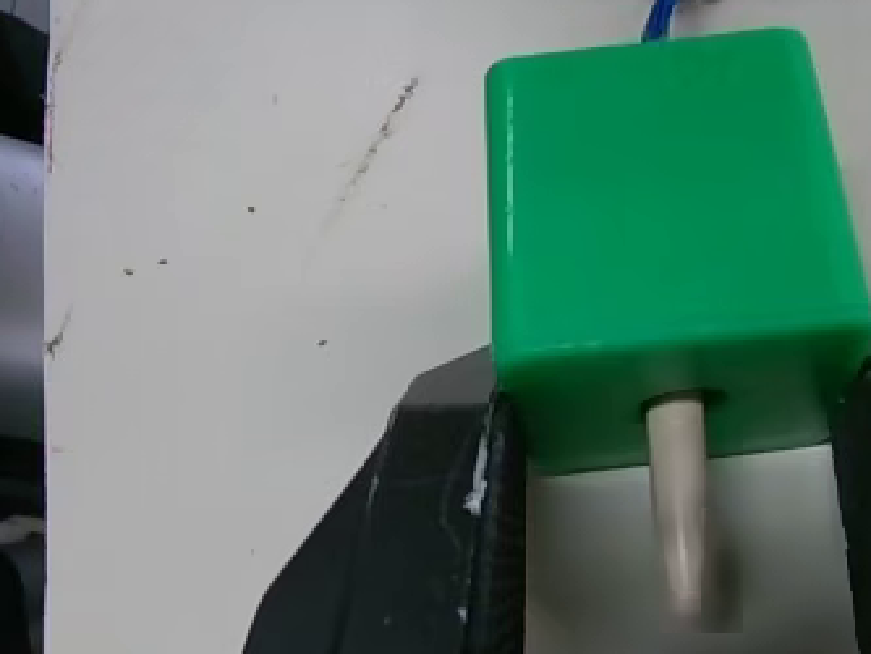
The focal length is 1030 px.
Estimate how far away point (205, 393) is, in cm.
11.2
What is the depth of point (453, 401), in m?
0.08
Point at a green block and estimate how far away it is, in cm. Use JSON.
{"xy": [673, 231], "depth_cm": 8.2}
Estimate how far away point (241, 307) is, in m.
0.12
